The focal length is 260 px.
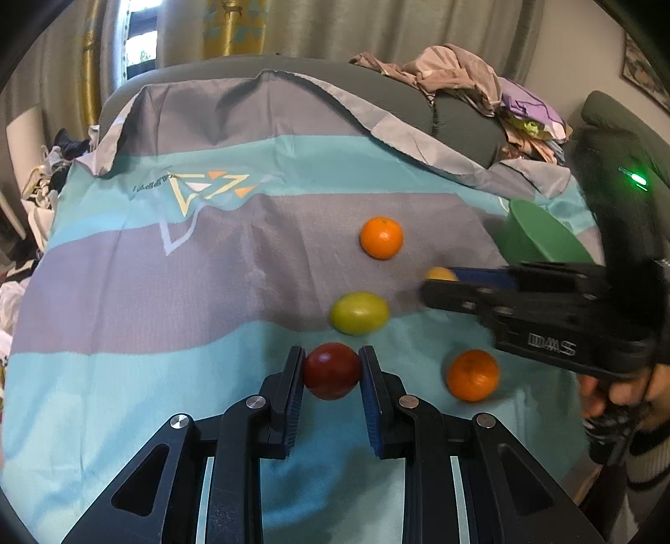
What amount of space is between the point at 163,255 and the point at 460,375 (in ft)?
0.954

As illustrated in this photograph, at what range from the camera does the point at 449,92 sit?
1.572ft

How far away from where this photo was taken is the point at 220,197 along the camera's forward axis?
0.292 m

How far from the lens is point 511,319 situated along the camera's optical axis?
0.088 metres

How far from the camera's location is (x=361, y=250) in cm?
27.4

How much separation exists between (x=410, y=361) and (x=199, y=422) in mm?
168

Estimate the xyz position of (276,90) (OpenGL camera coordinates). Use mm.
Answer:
(-106, 366, -369)

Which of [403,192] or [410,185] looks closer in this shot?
[403,192]

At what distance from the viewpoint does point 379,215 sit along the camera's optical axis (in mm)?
301

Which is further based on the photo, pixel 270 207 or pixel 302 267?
pixel 270 207

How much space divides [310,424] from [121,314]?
187 mm

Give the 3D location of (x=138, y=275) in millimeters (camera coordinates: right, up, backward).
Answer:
(-192, 11, -202)

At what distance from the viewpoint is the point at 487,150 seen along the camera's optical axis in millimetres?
552

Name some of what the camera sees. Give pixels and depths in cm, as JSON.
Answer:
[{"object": "striped bedspread", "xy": [126, 293], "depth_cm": 18.6}]

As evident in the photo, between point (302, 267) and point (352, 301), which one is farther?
point (302, 267)

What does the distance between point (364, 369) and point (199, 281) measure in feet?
0.584

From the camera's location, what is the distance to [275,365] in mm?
155

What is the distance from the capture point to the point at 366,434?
0.139 meters
